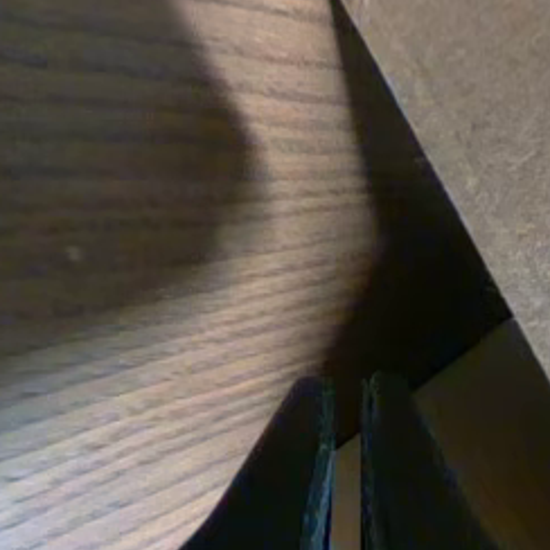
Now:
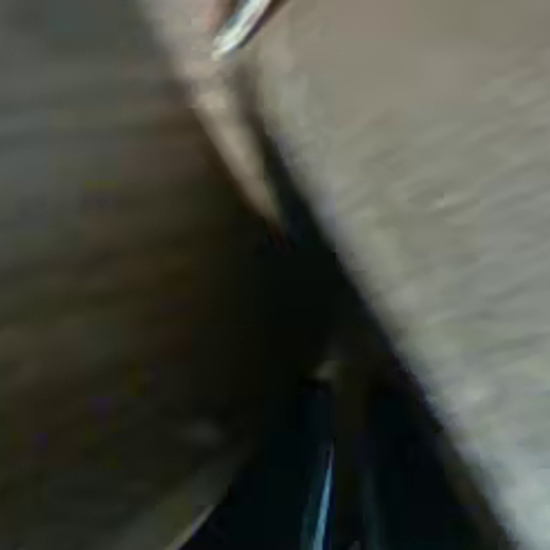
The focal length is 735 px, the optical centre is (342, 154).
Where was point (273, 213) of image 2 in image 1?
[347, 104]
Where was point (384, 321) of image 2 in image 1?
[416, 138]
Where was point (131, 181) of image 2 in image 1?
[262, 50]
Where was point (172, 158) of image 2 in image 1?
[286, 43]
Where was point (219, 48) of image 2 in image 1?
out of view
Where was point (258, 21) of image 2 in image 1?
out of view
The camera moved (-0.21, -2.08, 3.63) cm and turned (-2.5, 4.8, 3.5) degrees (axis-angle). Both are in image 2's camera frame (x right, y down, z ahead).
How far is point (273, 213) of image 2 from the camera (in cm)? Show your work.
Same point in image 1: (347, 104)
Lens distortion: small
Without the rotation = (347, 104) rotated by (2.5, -4.8, -3.5) degrees = (281, 73)
Disparity in y = 73 − 213 = -140 px
Pixels from centre = 73 − 154 = -81 px
Depth = (focal length × move down − pixels from centre × move ahead) ÷ disparity = (735 × (-2.08) − (-81) × 3.63) ÷ (-140) = (-1528.8 − (-294.03)) ÷ (-140) = -1234.77 ÷ (-140) = 8.8 cm
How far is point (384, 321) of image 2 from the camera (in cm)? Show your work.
Same point in image 1: (416, 138)
Lens distortion: small
Without the rotation = (416, 138) rotated by (2.5, -4.8, -3.5) degrees = (352, 103)
Disparity in y = 103 − 321 = -218 px
Pixels from centre = 103 − 154 = -51 px
Depth = (focal length × move down − pixels from centre × move ahead) ÷ disparity = (735 × (-2.08) − (-51) × 3.63) ÷ (-218) = (-1528.8 − (-185.13)) ÷ (-218) = -1343.67 ÷ (-218) = 6.2 cm
